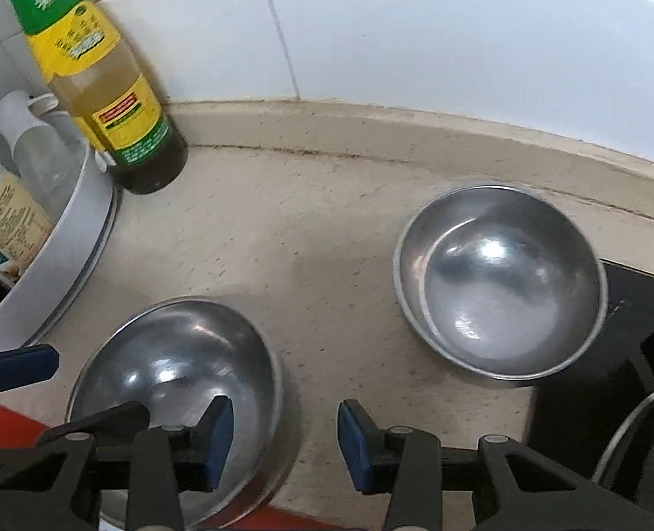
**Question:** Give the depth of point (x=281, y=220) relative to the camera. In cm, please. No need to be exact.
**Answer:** 32

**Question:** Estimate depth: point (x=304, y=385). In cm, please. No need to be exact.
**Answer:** 24

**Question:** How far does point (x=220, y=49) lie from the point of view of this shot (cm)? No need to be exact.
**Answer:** 31

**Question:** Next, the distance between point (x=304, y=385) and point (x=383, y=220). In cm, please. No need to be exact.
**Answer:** 13

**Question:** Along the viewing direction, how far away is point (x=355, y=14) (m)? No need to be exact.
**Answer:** 0.25

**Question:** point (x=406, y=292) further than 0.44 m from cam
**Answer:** No

